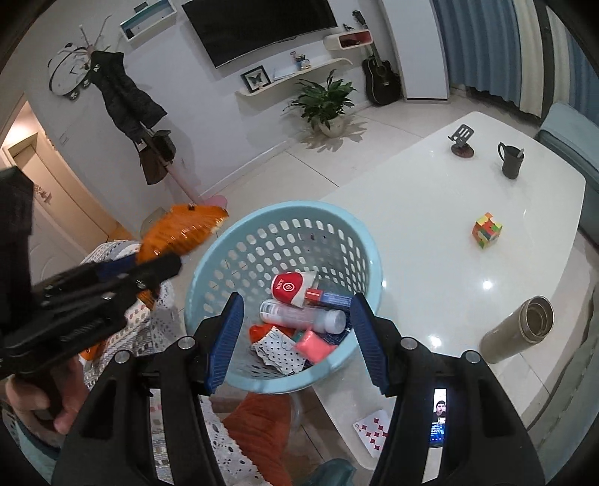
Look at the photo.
### farther from camera: the spot at x=455, y=135 or the spot at x=163, y=266? Answer in a sentence.
I think the spot at x=455, y=135.

### Estimate the camera's range to the spot at x=321, y=97. Measure in mm. Answer in a sentence.
Its depth is about 1389 millimetres.

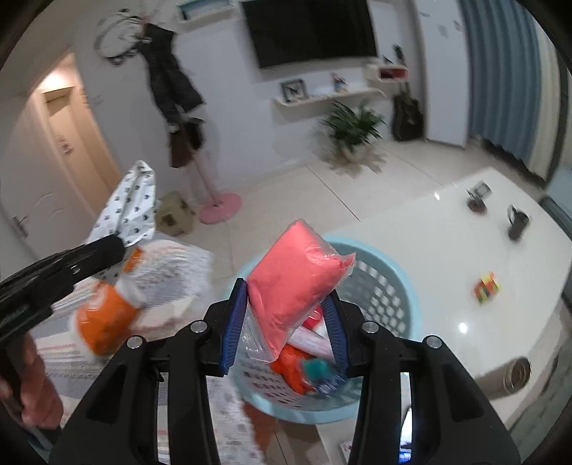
### farther from camera: the spot at x=460, y=239 or the spot at x=154, y=156? Answer in a sentence.
I think the spot at x=154, y=156.

### Estimate the camera's range to the spot at x=455, y=279. Measure in mm. Answer in a sentence.
Its depth is about 465 millimetres.

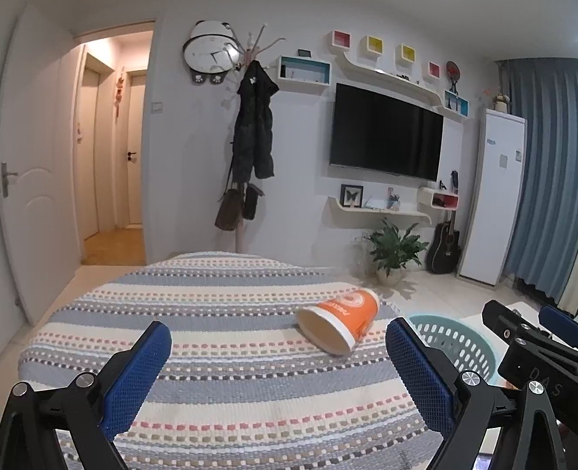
### farther from camera: the spot at x=338, y=269 or the spot at x=93, y=183? Answer in a sentence.
I think the spot at x=93, y=183.

### Estimate the camera's range to the spot at x=267, y=434. Measure in mm. Answer in a sentence.
Its depth is about 212 millimetres.

